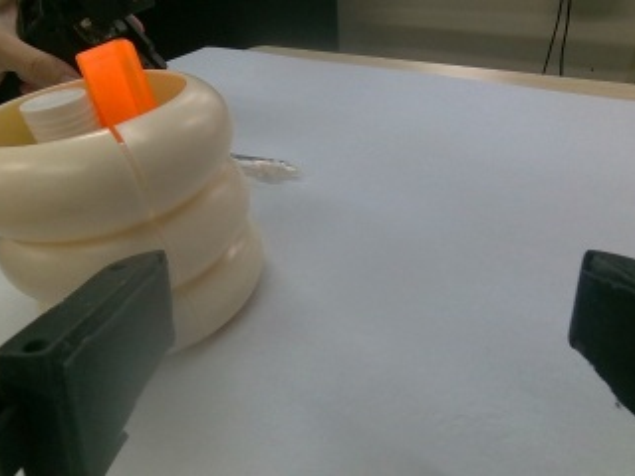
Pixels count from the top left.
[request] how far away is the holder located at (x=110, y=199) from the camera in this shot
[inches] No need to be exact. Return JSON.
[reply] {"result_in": 5}
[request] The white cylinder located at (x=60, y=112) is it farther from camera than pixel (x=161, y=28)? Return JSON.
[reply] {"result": false}
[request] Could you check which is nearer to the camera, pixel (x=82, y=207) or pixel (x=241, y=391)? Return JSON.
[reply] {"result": "pixel (x=82, y=207)"}
